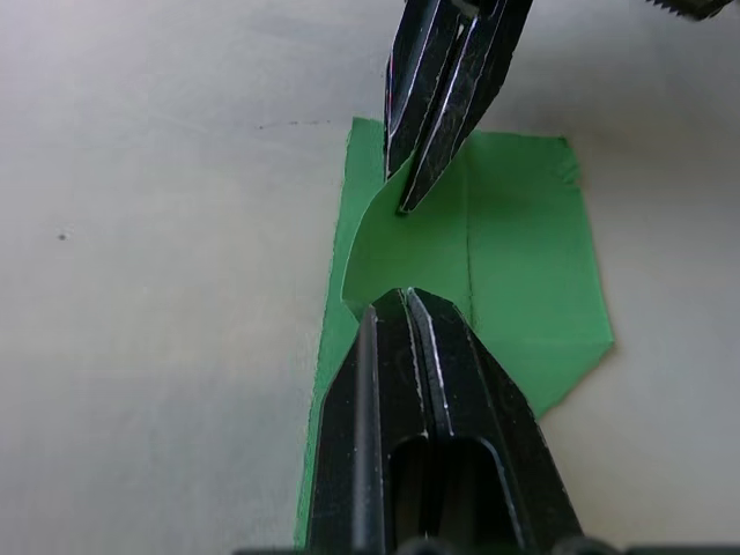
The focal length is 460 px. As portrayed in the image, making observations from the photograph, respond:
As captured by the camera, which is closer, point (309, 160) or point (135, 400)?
point (135, 400)

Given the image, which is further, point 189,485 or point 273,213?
point 273,213

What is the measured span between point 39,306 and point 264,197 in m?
0.061

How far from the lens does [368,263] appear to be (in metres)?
0.115

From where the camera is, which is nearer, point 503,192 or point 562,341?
point 562,341

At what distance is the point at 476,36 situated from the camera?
11.1cm

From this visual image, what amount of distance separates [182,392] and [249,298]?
2.6cm

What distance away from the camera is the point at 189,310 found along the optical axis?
0.109m

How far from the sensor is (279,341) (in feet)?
0.344

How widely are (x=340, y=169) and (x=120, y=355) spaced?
75 mm

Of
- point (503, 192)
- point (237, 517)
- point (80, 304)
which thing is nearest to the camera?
point (237, 517)

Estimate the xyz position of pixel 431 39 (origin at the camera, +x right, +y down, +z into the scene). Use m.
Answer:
(0.016, -0.061, 0.117)

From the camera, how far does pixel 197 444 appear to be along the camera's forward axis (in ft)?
0.304

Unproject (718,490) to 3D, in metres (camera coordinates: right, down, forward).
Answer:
(0.073, 0.045, 0.095)

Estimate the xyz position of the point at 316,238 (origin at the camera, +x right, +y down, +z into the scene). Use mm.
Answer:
(-14, -10, 120)

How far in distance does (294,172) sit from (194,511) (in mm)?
90

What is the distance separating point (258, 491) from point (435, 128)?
0.094 metres

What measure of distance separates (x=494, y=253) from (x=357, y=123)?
0.198 ft

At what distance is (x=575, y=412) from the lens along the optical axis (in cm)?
10.1

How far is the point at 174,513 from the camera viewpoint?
0.283 feet

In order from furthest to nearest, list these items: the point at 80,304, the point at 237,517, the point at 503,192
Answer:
the point at 503,192
the point at 80,304
the point at 237,517

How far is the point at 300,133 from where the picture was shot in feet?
0.466

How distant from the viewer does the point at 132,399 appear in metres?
0.097
